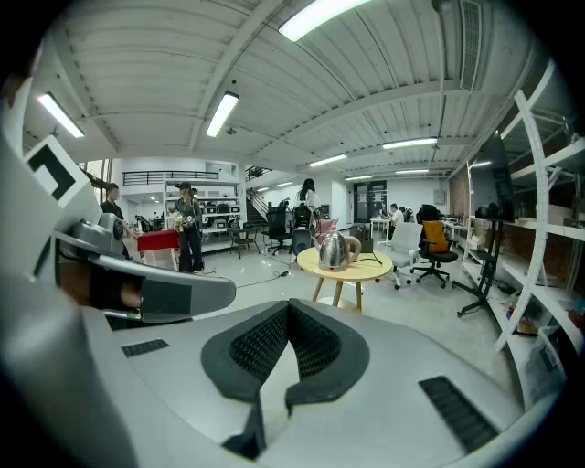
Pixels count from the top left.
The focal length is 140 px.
Query: Now determine: point (374, 119) or point (403, 165), which is farther from the camera?
Result: Point (403, 165) is further away.
Query: Check if point (175, 140) is closer to camera than point (301, 160). Return a boolean.
Result: true
Query: From where this photo was taken, how far away is point (272, 189)?
Result: About 20.5 ft from the camera.
Query: Does point (404, 319) sit beyond the 6 ft mark from the camera? Return a boolean.
Result: false
Query: For this image, determine the depth of point (300, 123).
Result: Looks like 8.2 ft.
Query: If I drew a straight line from point (374, 119) to point (403, 165), how long would it be?
Result: Roughly 10.6 ft.
